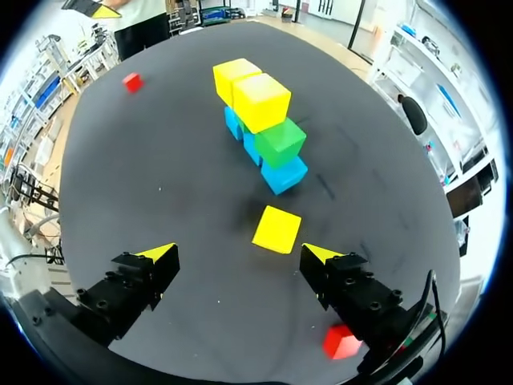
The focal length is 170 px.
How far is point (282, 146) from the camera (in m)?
0.12
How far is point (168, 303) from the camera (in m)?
0.12
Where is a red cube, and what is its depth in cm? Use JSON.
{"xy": [132, 82], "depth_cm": 22.3}
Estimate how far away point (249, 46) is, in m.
0.29
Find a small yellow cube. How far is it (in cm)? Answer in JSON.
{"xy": [278, 226], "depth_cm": 12.5}
